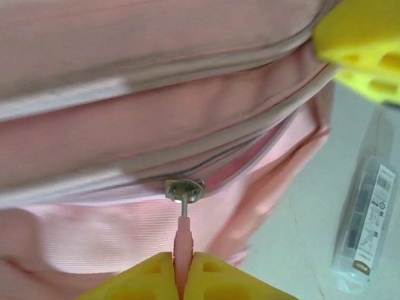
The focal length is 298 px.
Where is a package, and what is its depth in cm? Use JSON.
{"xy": [367, 211], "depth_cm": 29.2}
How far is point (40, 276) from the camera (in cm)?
18.1
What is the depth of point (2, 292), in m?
0.174
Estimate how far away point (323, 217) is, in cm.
29.0
